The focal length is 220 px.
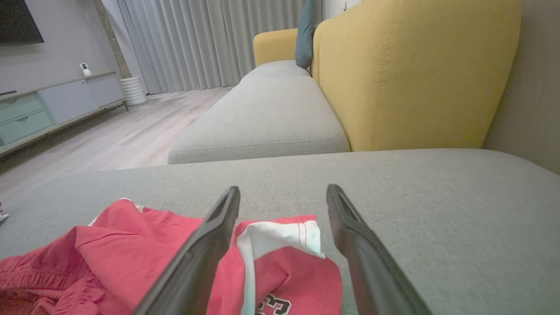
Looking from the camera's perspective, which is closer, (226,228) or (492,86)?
(226,228)

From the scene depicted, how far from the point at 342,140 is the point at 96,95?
9.578 ft

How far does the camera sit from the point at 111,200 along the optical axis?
35.9 centimetres

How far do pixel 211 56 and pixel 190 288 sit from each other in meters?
4.026

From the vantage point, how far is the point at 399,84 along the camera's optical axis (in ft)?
1.508

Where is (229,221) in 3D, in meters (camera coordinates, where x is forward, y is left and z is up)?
(0.091, 0.021, -0.019)

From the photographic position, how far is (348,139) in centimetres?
66.7

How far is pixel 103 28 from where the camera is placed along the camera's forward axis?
9.244 feet

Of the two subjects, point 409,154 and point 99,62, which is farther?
point 99,62

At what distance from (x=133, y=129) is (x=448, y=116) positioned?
2.403 metres

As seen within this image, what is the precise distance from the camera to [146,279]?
17.3 centimetres

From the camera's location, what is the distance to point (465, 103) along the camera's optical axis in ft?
1.525

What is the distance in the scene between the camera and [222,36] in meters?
3.278

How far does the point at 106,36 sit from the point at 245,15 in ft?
6.327

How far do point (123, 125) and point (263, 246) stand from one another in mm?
2673

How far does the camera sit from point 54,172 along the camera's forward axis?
4.655 ft

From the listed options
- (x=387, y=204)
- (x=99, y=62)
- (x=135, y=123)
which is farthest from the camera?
(x=99, y=62)

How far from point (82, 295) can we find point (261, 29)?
151.08 inches

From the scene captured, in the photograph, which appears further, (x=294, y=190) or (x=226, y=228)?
(x=294, y=190)

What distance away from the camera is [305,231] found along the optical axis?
0.179 m

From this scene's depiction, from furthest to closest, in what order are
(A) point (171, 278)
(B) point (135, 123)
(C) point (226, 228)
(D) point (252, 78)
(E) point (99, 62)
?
(E) point (99, 62), (B) point (135, 123), (D) point (252, 78), (C) point (226, 228), (A) point (171, 278)

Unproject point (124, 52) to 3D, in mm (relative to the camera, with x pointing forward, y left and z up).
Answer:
(3140, 2350, 1846)

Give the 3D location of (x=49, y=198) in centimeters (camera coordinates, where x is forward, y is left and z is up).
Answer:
(40.8, 45.9, -4.7)
